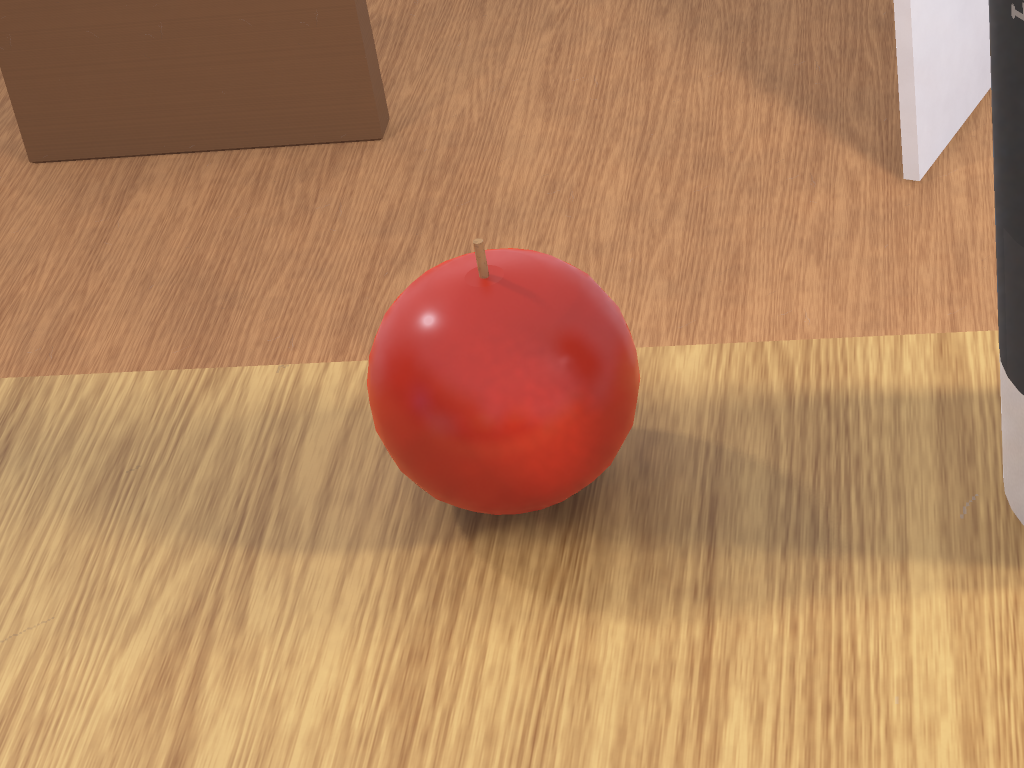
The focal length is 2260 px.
Prompt: How far does the camera sit from the spot at pixel <1008, 294> in m? Round it.
Response: about 0.52 m

Prompt: how far between the spot at pixel <1008, 294> and the spot at pixel <586, 312>
[m] Round it.
Response: about 0.10 m

Prompt: Depth reading at the spot at pixel <448, 297> in m? Round it.
Response: about 0.55 m

Prompt: Depth to the spot at pixel <859, 574>, please. [m] Round it.
Response: about 0.54 m

Prompt: How far is the spot at pixel <859, 574> located from the spot at pixel <448, 297> in m? Round it.
Response: about 0.12 m

Prompt: Of the two, the spot at pixel <586, 312> and the spot at pixel <395, 278>, which is closest to the camera?
Response: the spot at pixel <586, 312>

Prompt: Give me the depth of the spot at pixel <563, 361>. [m] Round it.
Response: about 0.54 m

